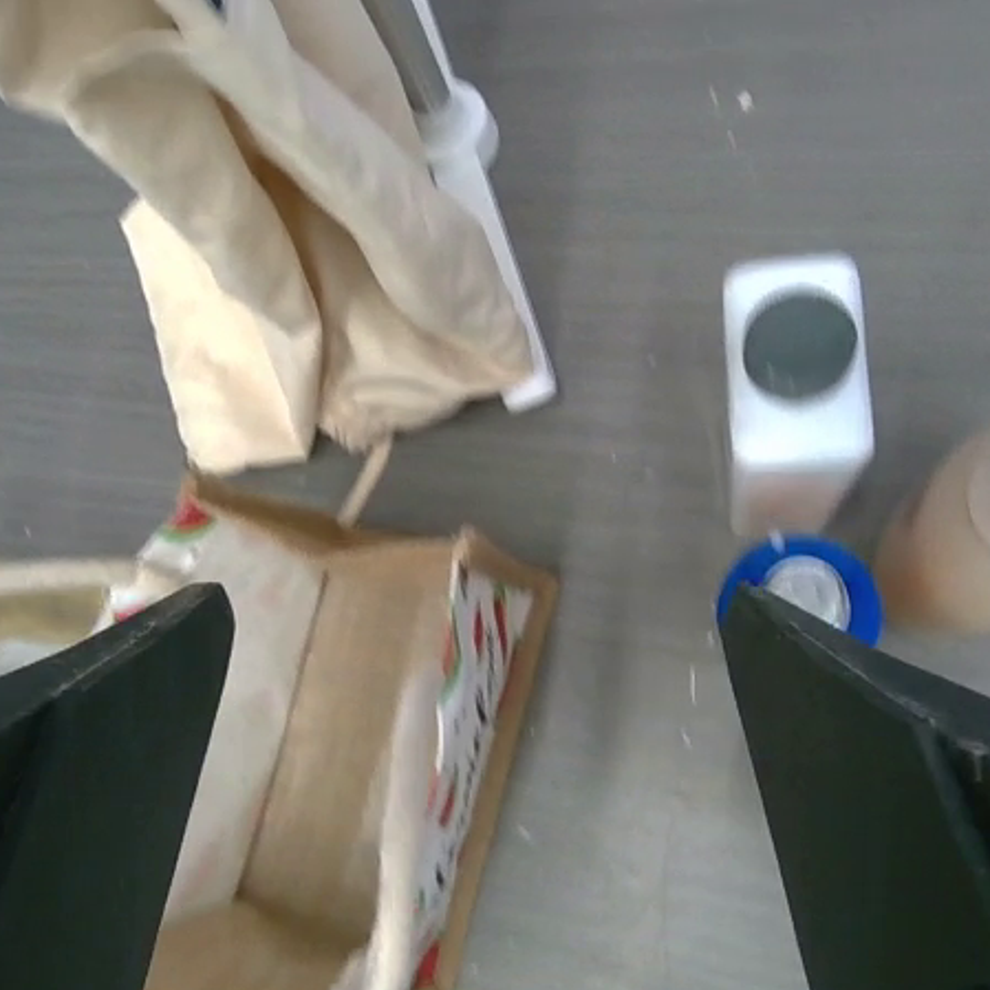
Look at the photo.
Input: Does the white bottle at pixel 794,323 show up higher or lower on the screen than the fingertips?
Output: The white bottle at pixel 794,323 is higher in the image.
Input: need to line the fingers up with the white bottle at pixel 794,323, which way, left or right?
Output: Right, that's it.
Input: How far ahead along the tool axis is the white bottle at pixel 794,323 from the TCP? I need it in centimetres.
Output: I'd say 14.1 cm.
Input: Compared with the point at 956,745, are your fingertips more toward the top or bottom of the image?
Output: The fingertips are nearer the top of the image than the point at 956,745.
